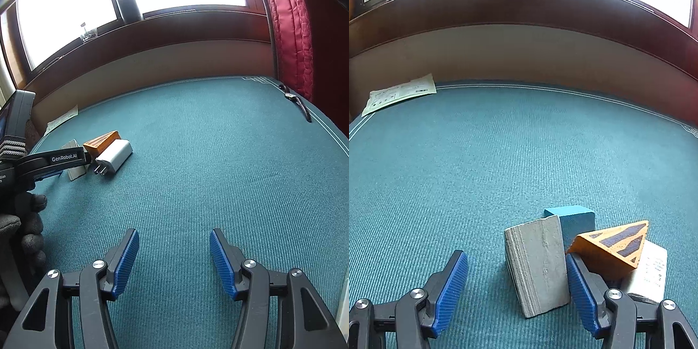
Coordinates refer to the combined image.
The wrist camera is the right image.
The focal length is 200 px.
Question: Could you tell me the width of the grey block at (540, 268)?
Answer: 3.0 cm

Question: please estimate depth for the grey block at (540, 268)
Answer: 9.9 cm

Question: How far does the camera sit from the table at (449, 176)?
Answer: 17.2 cm

